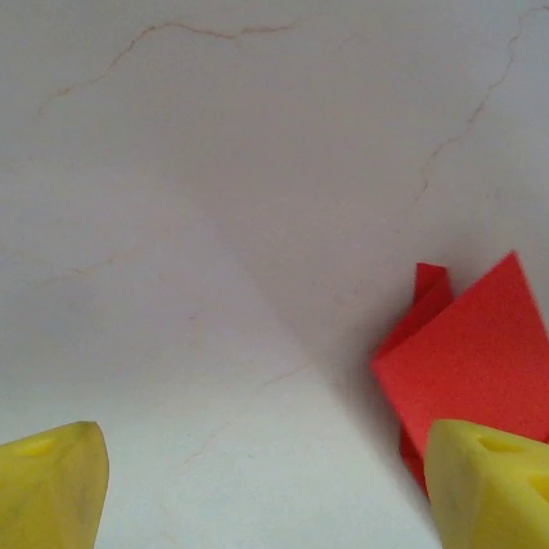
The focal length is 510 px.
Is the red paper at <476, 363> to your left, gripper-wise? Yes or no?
No.

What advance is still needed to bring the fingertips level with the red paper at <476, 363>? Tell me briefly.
Approximately 0.140m.

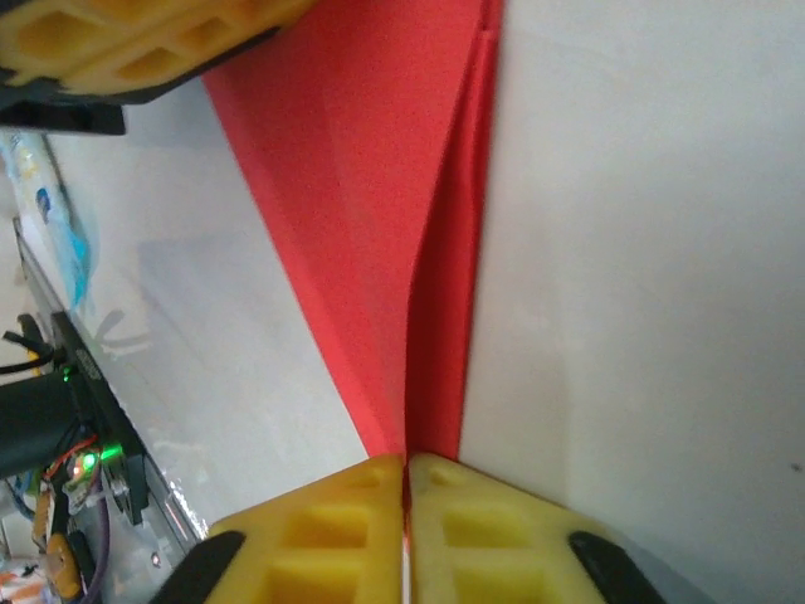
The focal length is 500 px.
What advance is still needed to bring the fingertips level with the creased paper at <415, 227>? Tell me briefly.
Approximately 0.008m.

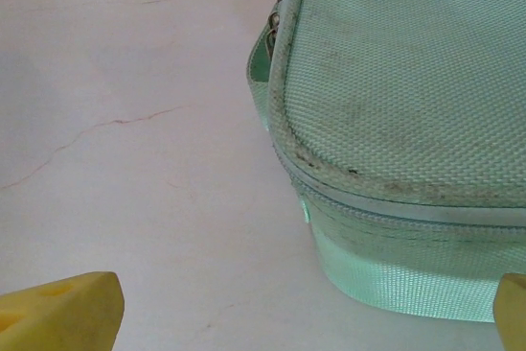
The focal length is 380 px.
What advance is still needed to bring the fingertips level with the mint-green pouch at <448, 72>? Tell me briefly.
Approximately 0.043m.

